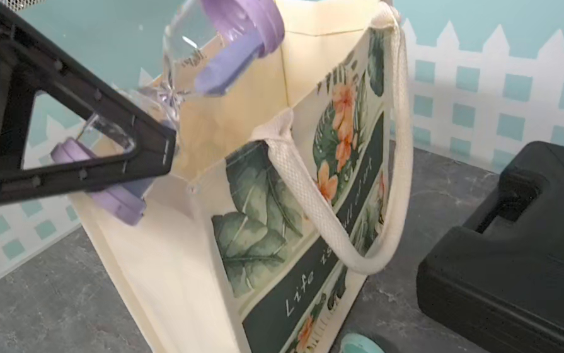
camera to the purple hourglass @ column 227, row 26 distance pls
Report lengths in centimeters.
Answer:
approx. 17.6 centimeters
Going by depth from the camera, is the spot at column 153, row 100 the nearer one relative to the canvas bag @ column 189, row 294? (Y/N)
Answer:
Y
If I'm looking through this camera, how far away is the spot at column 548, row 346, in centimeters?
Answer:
approx. 35.0 centimeters
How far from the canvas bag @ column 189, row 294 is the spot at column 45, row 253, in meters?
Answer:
approx. 0.459 meters
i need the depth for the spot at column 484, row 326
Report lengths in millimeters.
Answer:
approx. 389 millimeters
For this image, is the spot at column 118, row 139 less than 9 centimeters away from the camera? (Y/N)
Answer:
N
